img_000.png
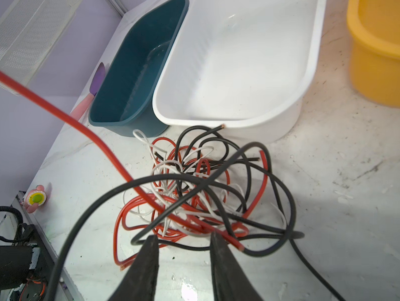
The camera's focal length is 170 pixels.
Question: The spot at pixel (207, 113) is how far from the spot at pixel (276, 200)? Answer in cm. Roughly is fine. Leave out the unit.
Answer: 13

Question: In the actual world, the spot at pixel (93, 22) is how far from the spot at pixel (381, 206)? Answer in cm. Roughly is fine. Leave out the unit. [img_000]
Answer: 84

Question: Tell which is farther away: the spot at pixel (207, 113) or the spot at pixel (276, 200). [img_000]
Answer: spot at pixel (207, 113)

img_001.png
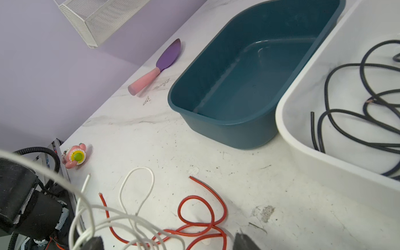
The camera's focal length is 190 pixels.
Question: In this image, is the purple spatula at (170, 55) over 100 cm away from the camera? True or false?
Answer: false

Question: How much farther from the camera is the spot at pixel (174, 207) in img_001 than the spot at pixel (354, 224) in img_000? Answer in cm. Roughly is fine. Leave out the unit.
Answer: 11

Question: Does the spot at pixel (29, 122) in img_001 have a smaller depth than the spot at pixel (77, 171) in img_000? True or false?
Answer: false

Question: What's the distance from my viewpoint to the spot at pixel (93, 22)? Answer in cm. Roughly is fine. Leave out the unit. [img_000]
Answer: 58

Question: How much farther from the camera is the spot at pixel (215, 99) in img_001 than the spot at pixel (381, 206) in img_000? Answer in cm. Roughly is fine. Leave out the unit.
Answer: 21

